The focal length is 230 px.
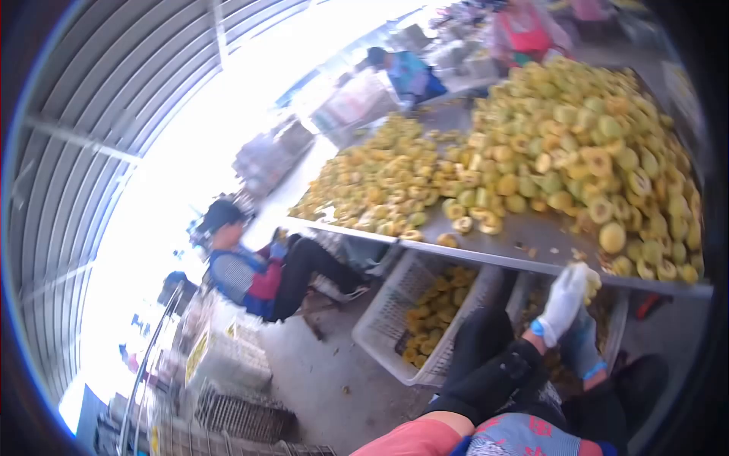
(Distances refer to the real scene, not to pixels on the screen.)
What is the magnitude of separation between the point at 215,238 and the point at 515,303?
1.247 m

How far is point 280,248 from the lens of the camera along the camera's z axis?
1.251 meters

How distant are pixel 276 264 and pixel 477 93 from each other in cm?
150.5

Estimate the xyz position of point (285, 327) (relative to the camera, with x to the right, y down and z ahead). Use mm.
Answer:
(-608, 806, 1630)

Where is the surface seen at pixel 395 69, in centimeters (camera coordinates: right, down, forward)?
(24.1, -118.6, 149.5)

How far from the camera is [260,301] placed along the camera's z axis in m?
1.032

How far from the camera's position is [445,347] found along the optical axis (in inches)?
23.81

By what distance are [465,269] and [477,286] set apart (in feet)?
1.055

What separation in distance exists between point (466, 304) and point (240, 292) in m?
0.992

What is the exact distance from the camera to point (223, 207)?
0.920 m

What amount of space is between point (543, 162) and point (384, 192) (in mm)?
653

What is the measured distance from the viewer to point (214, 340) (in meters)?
1.249

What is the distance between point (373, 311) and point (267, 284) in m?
0.546

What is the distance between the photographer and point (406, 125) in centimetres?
136.7

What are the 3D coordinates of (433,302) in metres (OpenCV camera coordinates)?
(0.297, 0.334, 0.934)

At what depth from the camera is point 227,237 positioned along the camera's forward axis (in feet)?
3.227

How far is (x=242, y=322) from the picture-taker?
7.036 feet

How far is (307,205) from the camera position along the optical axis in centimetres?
152.7
